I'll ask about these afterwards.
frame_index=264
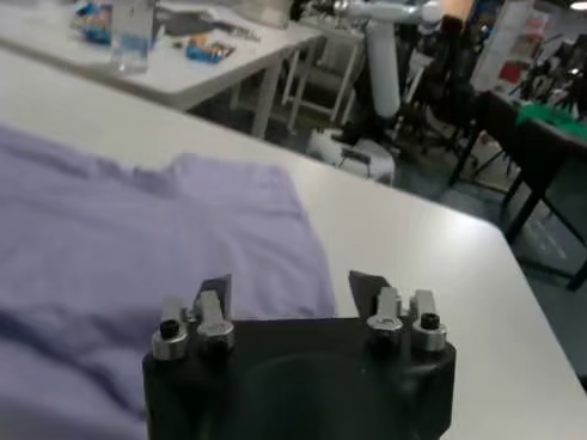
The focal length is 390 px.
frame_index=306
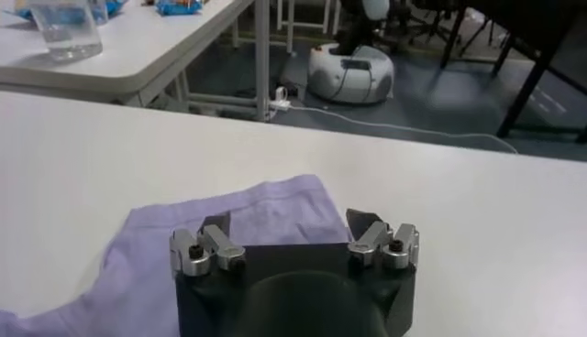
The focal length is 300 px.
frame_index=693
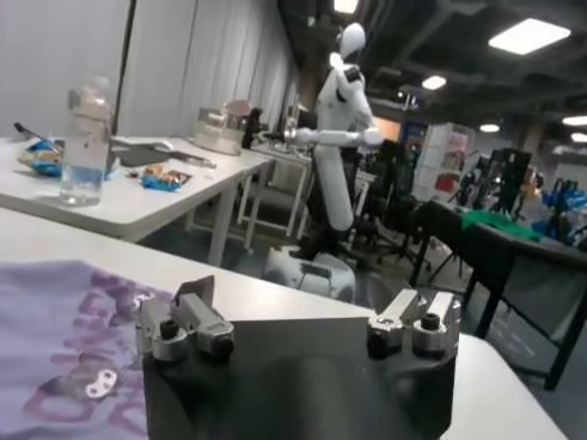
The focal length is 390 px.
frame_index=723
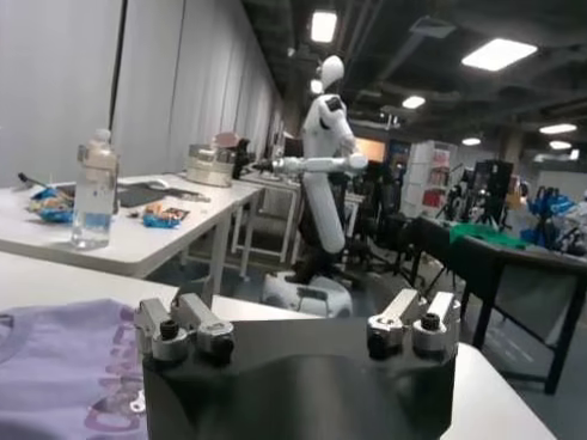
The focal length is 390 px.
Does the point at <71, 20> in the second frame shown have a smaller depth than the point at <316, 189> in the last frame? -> yes
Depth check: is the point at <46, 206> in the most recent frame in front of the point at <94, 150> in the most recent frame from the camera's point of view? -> no
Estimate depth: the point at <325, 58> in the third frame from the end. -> 192.0 centimetres
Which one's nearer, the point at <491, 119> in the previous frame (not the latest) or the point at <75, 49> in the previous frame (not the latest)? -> the point at <75, 49> in the previous frame (not the latest)
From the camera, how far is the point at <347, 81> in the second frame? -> 187.3 centimetres
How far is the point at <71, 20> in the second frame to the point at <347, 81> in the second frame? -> 162.2 centimetres
